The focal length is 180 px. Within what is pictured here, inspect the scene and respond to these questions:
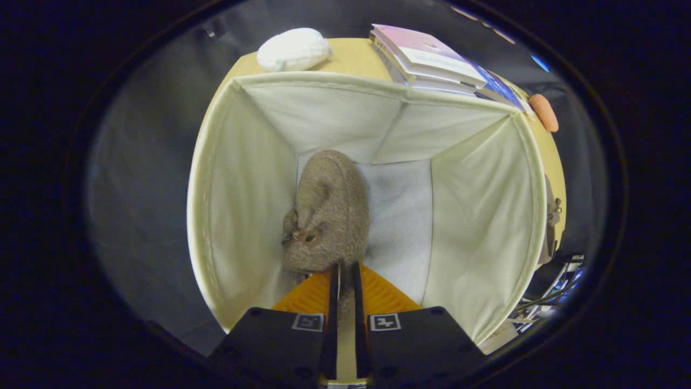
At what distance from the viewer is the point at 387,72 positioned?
0.247 meters

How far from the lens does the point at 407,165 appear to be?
219mm

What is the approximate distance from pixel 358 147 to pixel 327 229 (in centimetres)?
9.0

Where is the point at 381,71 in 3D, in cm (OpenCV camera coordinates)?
(6.0, -28.7, 24.7)

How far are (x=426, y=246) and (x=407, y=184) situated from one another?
9.7 centimetres

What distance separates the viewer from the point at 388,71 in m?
0.247

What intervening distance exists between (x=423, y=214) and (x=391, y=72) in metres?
0.308

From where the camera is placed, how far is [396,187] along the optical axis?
218 millimetres

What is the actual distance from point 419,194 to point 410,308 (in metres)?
0.173

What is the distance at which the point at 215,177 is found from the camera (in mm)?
72

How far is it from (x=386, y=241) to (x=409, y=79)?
0.281m

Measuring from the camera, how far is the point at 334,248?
0.438ft

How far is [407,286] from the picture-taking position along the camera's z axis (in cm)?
20.8

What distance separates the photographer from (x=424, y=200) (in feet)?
0.712

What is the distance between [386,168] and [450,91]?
0.690ft

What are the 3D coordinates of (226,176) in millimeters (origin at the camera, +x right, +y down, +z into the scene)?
(-70, -16, 81)

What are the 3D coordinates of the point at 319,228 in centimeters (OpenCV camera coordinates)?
(-2.4, 2.5, 14.0)

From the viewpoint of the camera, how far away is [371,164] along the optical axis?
0.706ft
